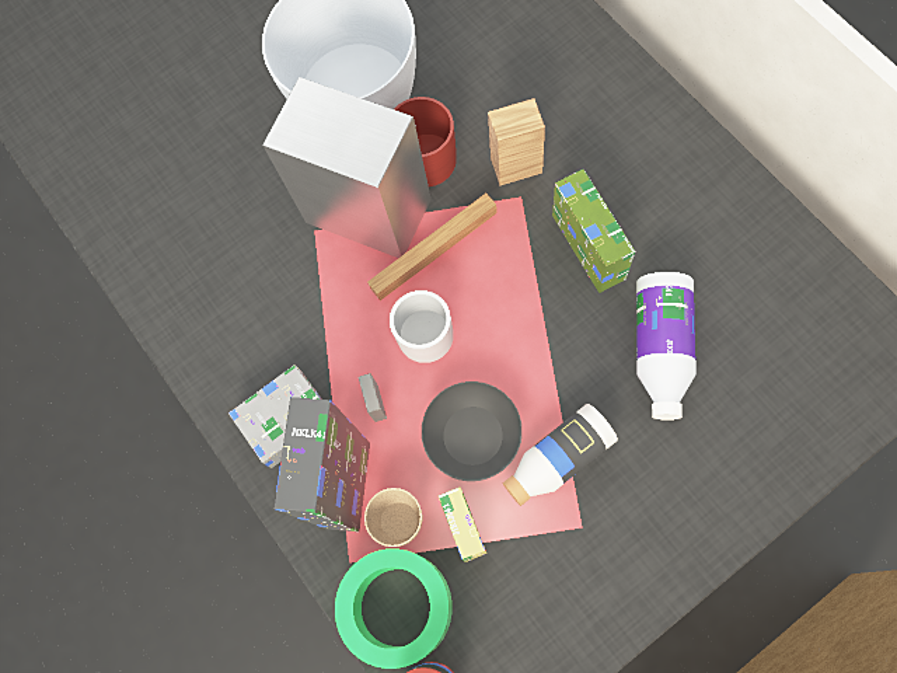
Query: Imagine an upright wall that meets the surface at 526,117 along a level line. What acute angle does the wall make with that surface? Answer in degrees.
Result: 90
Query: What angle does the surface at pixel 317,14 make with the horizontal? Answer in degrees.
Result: 81
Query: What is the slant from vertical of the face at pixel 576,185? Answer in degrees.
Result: 90
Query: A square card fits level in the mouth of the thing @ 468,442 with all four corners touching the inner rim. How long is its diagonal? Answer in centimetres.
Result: 10.4
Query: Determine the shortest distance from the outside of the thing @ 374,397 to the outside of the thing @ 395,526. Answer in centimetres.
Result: 8.1
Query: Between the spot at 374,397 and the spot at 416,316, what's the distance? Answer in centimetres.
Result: 11.9
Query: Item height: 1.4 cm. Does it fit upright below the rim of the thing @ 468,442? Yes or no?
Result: Yes.
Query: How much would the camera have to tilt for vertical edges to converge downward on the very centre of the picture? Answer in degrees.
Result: 17
